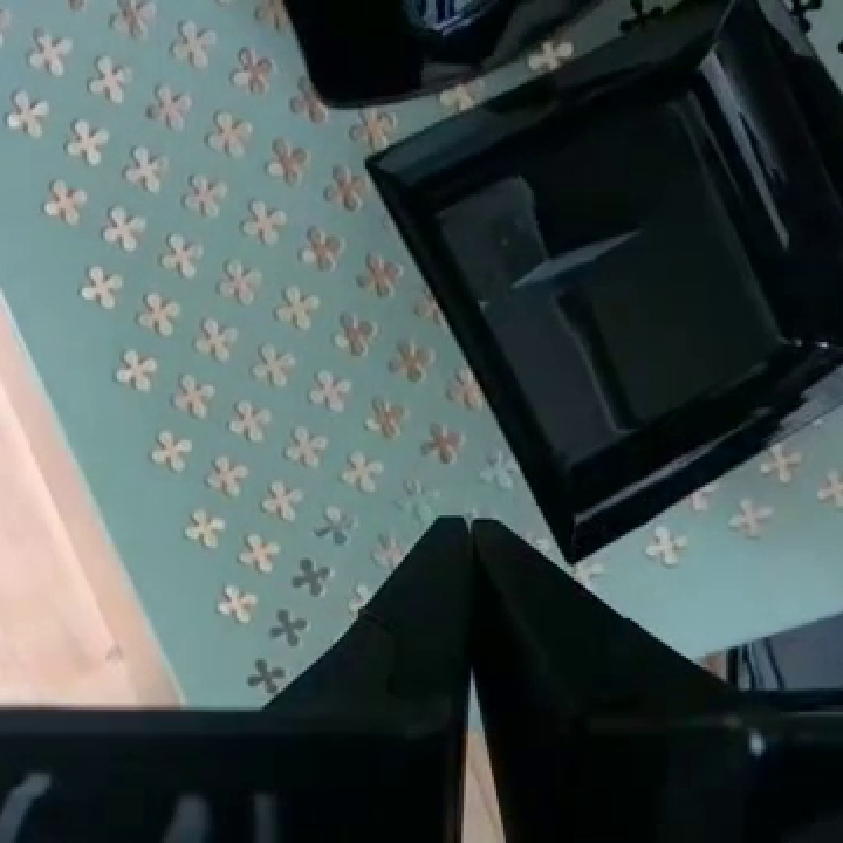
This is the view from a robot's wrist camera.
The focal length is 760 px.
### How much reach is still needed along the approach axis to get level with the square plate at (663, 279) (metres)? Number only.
0.026

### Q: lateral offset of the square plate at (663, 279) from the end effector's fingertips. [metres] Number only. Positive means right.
0.031

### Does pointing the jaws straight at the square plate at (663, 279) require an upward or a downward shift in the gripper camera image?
up

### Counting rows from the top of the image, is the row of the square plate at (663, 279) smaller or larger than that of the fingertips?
smaller

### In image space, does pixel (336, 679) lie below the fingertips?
yes

